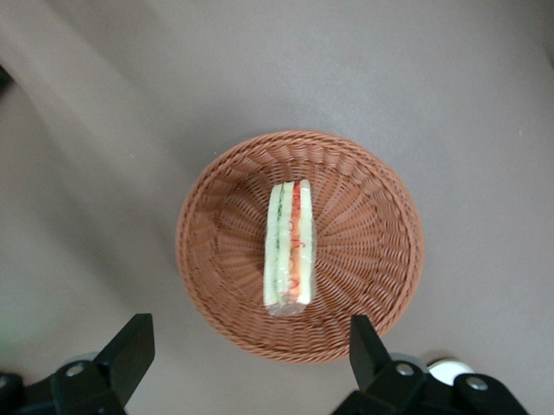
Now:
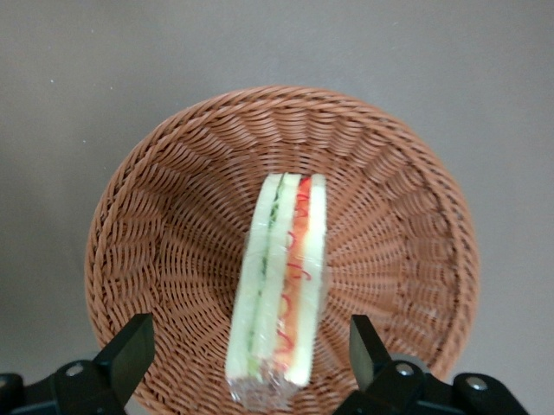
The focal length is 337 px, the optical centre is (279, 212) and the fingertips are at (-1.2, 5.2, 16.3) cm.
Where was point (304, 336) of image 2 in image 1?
[304, 277]
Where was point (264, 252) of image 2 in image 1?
[276, 235]
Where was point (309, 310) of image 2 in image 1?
[306, 264]
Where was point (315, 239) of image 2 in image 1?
[306, 222]
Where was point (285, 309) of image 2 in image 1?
[292, 265]
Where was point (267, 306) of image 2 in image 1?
[282, 265]
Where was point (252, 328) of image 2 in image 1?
[275, 278]
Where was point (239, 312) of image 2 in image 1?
[267, 271]
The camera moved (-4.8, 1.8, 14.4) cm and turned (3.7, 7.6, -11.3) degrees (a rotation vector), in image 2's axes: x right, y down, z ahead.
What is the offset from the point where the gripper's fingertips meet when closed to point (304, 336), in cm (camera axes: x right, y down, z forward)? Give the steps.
Match in image 1: (304, 277)
Lens distortion: small
With the camera's turn undone = (304, 277) rotated by (-3.7, -7.6, 11.3) degrees = (244, 299)
Parallax in x = 244 - 304 = -60 px
Pixels from centre = 244 - 279 = -35 px
Depth = (focal length * move right - pixels from centre * move ahead) / parallax = (337 * (-4.8) - (-35) * 14.4) / (-60) = (-1617.6 - (-504)) / (-60) = -1113.6 / (-60) = 18.6 cm
Right of the camera = (x - centre x) * depth / focal length = (304 - 279) * 18.6 / 337 = 1.4 cm
Down from the camera = (y - centre y) * depth / focal length = (336 - 212) * 18.6 / 337 = 6.8 cm
Offset = (right, down, depth) - fingertips = (1.4, 6.8, 18.6) - (-1.2, 5.2, 16.3) = (2.6, 1.6, 2.3) cm
Between the fingers? no
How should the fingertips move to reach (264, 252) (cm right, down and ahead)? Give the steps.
Match in image 1: (276, 235)
Lens distortion: small
With the camera's turn undone = (276, 235) rotated by (-3.7, -7.6, 11.3) degrees = (224, 252)
Parallax in x = 224 - 264 = -40 px
Pixels from centre = 224 - 279 = -55 px
Depth = (focal length * move right - pixels from centre * move ahead) / parallax = (337 * (-4.8) - (-55) * 14.4) / (-40) = (-1617.6 - (-792)) / (-40) = -825.6 / (-40) = 20.6 cm
Right of the camera = (x - centre x) * depth / focal length = (264 - 279) * 20.6 / 337 = -0.9 cm
Down from the camera = (y - centre y) * depth / focal length = (252 - 212) * 20.6 / 337 = 2.4 cm
Offset = (right, down, depth) - fingertips = (-0.9, 2.4, 20.6) - (-1.2, 5.2, 16.3) = (0.3, -2.8, 4.3) cm
Between the fingers? no
